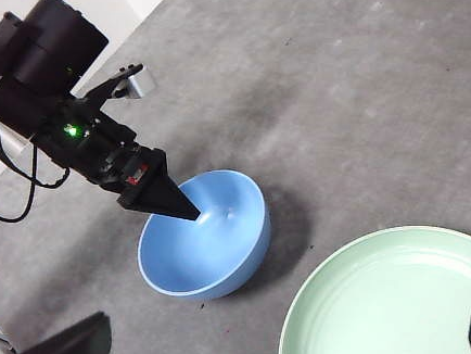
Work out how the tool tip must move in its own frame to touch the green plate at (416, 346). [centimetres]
9.6 cm to the right, 16.1 cm down, 20.6 cm forward

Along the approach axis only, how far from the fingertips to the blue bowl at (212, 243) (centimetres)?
about 34.6 cm

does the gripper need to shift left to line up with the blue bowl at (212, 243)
yes

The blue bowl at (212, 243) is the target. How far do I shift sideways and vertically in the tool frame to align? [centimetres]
7.9 cm to the left, 14.0 cm down

